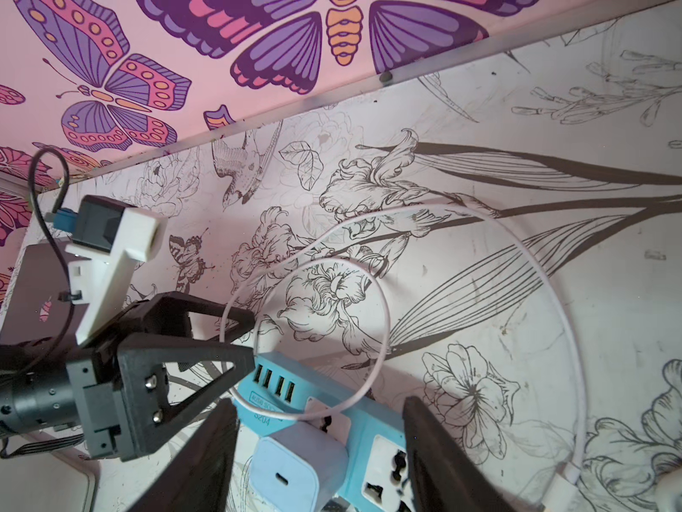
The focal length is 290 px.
> What margin of depth does the spot at <143, 470> have over the spot at <255, 375>? In cm, please.
roughly 5.9 centimetres
> What's the depth to the spot at <335, 436>? In cm, please.
roughly 18.9 centimetres
> Can you tell how much farther the camera is from the spot at <77, 496> than from the spot at <569, 262>? In cm, please.
roughly 10.4 centimetres
> the depth at the spot at <583, 156>? In cm, please.
roughly 20.0 centimetres
> Say the depth of the spot at <552, 276>. In cm, please.
roughly 19.2 centimetres
> Give an estimate of the distance between the spot at <255, 375> and the spot at <552, 276>. In cm, please.
roughly 21.5 centimetres
